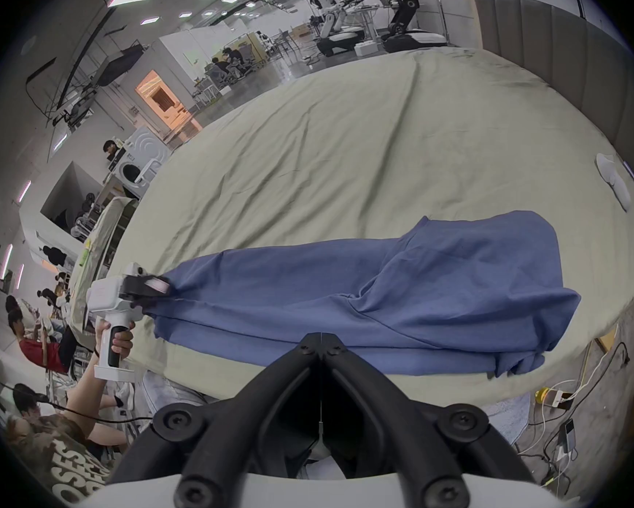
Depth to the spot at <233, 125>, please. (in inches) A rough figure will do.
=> The camera is 28 inches from the spot at <233, 125>.
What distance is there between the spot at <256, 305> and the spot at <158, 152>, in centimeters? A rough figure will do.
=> Around 313 centimeters.
